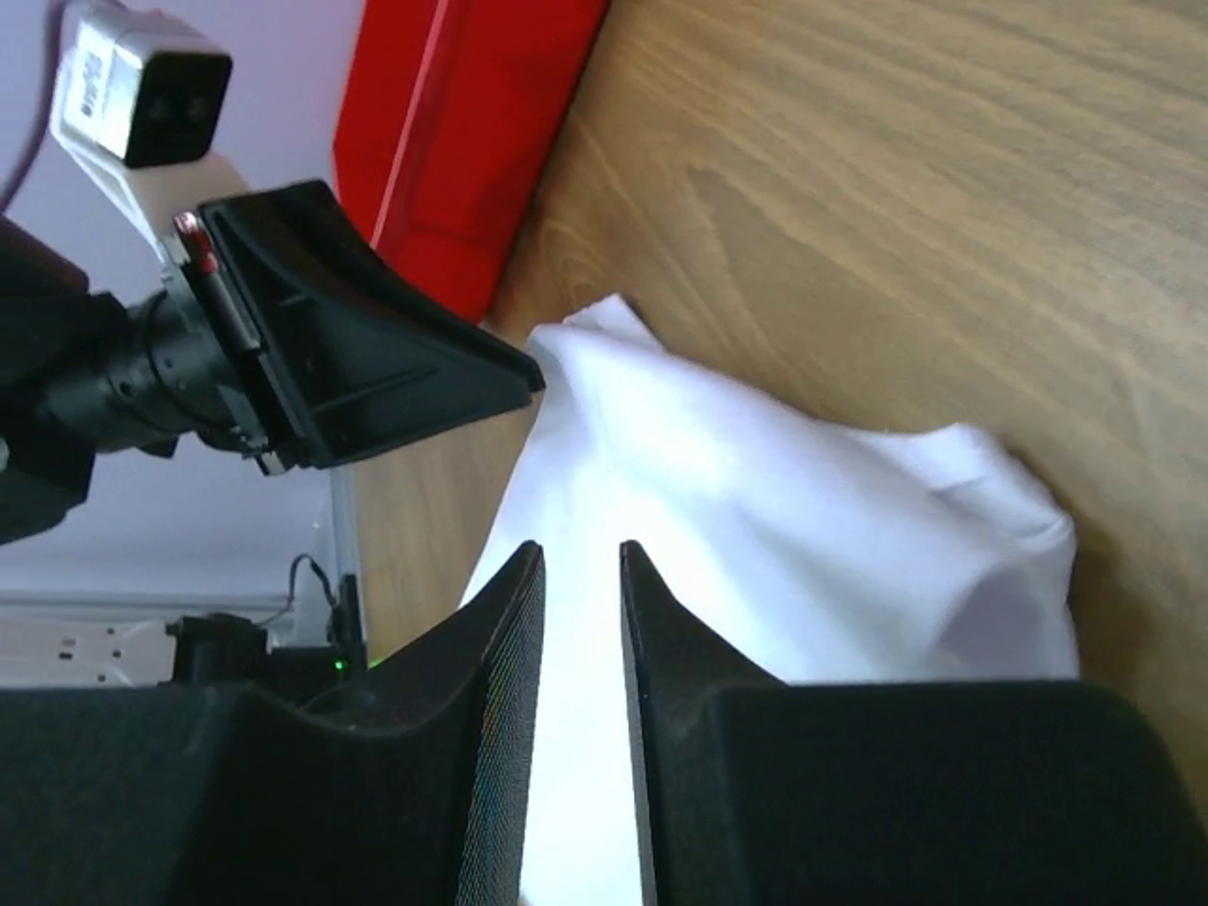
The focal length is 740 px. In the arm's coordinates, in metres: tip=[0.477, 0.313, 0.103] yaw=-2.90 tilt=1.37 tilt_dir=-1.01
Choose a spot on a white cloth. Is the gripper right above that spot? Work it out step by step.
White cloth: pixel (850, 555)
Where the gripper would land: (851, 584)
Gap right in the picture ≈ 0.025 m
Gap up in the picture ≈ 0.001 m
Picture right, in the arm's axes = (cos(yaw), sin(yaw)) = (cos(-2.90), sin(-2.90)) = (-0.971, -0.239)
Picture up, in the arm's axes = (-sin(yaw), cos(yaw)) = (0.239, -0.971)
Move = gap right × picture right + gap up × picture up = 0.025 × (-0.971, -0.239) + 0.001 × (0.239, -0.971) = (-0.024, -0.007) m
Target = tip + move = (0.477, 0.313) + (-0.024, -0.007) = (0.453, 0.306) m
Distance to move = √((-0.024)² + (-0.007)²) = 0.025 m
Lined up (within 0.02 m)? 0.025 ≥ 0.02, so no
